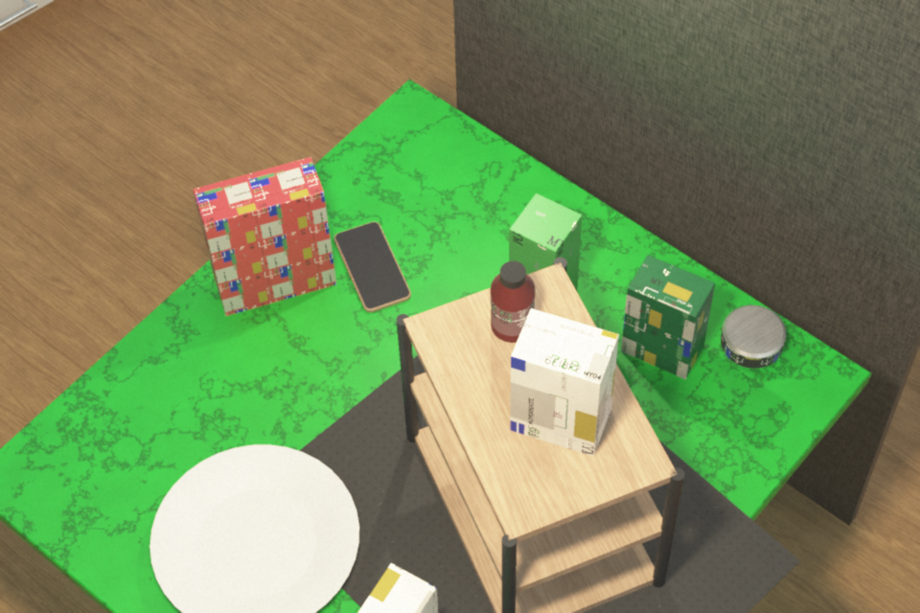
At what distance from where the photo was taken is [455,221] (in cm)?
252.7

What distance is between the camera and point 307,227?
2.341 meters

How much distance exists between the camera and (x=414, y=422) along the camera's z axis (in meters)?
2.285

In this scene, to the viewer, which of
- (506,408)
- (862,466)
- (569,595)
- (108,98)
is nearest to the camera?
(506,408)

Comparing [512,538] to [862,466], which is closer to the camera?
[512,538]

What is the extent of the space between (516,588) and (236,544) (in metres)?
0.403

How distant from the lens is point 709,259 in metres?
2.681

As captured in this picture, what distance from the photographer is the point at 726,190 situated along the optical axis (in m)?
2.528

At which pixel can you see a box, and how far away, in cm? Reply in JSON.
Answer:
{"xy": [266, 236], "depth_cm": 232.8}

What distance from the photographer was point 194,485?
2.280 meters

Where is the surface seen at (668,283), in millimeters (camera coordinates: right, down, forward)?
(268, -29, 2274)

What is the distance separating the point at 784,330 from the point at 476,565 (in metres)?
0.533

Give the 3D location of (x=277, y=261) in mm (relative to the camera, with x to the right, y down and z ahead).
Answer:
(-246, -61, 2380)

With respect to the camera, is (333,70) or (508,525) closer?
(508,525)

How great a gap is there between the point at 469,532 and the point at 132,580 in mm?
429

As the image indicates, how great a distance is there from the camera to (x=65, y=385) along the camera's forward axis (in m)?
3.128

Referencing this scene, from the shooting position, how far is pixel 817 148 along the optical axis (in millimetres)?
2324

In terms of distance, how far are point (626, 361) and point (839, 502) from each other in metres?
0.705
